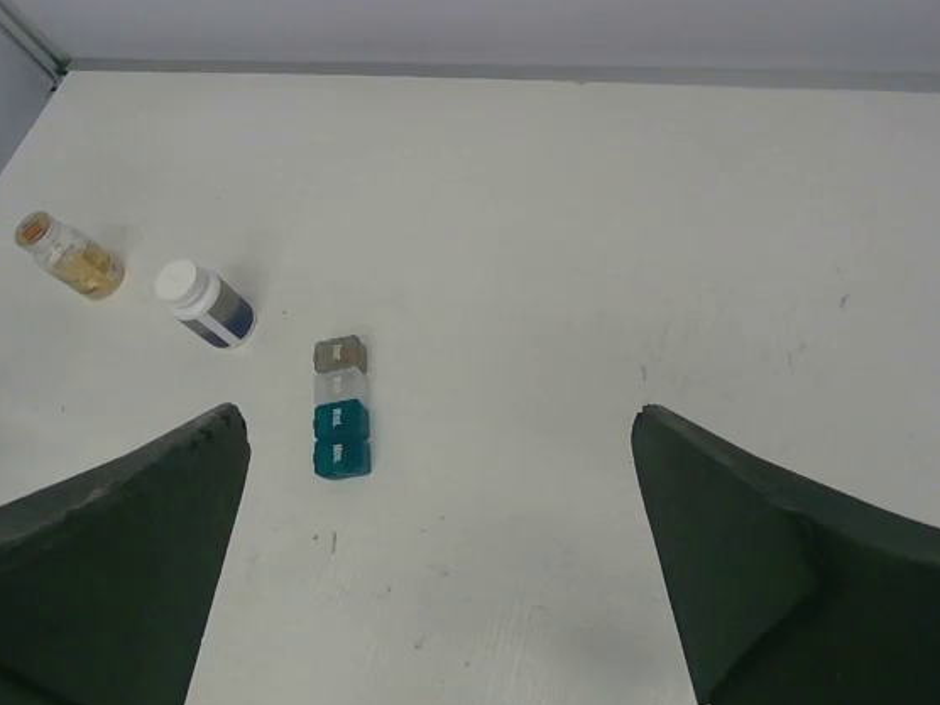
In this image, the depth of the white-capped bottle at <208, 305> is roughly 548 mm.
The amber bottle at <70, 256> measures 50 mm across.
Judging from the image, the white-capped bottle at <208, 305> is about 92 mm long.
Seen from the camera, the teal container at <340, 431> lies at a depth of 507 mm.
From the image, the width of the white-capped bottle at <208, 305> is estimated at 51 mm.
Between the grey container at <340, 355> and the amber bottle at <70, 256>, the one more in the foreground is the grey container.
